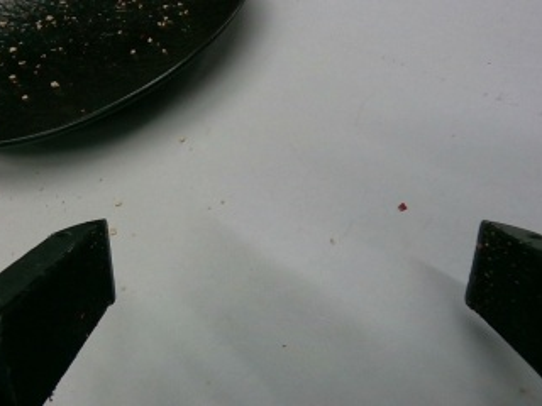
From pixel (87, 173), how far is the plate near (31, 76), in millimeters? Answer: 85 mm.
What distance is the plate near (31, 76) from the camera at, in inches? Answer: 7.8 in.
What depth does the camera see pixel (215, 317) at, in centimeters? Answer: 11.5 cm.
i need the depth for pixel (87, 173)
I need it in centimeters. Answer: 16.2 cm.
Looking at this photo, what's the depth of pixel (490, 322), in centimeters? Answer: 8.1 cm.
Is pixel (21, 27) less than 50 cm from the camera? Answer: Yes.
